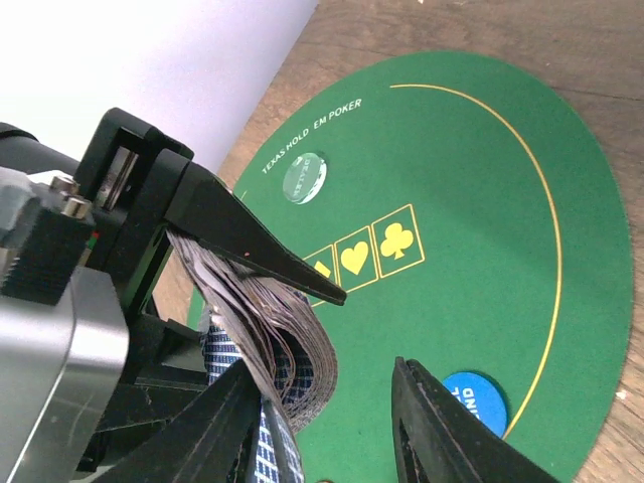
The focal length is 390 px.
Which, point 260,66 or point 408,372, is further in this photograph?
point 260,66

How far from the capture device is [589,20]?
0.941ft

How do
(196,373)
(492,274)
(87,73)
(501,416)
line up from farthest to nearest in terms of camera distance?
(87,73) → (492,274) → (501,416) → (196,373)

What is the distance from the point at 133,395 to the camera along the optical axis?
0.415 ft

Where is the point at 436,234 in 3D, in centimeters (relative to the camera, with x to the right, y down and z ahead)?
(9.3, -0.5, 31.5)

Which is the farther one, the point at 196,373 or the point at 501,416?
the point at 501,416

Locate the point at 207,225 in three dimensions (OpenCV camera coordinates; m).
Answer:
(-0.035, -0.005, 0.124)

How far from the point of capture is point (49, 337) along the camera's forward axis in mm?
63

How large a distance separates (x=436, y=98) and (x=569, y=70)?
10.8 cm

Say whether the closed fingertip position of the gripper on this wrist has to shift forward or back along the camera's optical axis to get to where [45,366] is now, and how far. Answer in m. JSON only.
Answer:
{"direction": "back", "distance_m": 0.033}

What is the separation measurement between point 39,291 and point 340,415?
0.30 m

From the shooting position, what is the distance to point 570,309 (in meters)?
0.23

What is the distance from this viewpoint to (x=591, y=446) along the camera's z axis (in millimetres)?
208

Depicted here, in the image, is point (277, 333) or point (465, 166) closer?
point (277, 333)

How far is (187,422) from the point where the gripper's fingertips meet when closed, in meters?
0.04

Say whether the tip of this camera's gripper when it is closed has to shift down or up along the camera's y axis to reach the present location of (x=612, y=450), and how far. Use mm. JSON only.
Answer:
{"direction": "down", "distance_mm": 75}

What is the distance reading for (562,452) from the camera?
21.5cm

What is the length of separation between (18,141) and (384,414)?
277 mm

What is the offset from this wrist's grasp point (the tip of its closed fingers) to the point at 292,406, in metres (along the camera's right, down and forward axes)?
(-0.010, 0.014, 0.020)

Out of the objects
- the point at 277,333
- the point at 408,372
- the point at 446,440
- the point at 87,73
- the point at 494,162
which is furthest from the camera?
the point at 87,73

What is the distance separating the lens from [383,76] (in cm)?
42.2

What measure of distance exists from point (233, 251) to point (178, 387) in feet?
0.17

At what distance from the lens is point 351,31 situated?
495 millimetres

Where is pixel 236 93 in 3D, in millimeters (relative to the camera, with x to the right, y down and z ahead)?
(-138, -247, 651)

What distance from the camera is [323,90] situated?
0.49 metres

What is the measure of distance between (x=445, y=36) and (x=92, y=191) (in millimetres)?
375

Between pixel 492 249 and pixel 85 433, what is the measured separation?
269mm
